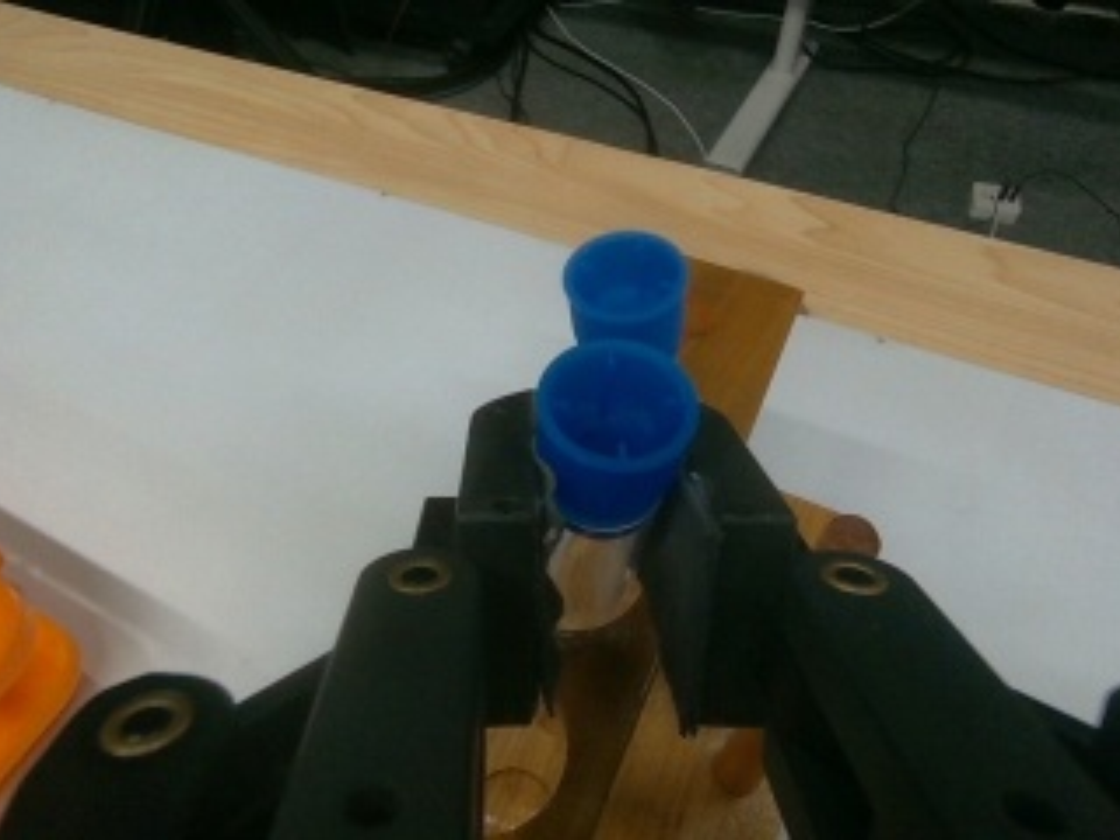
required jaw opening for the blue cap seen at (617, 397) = 17 mm
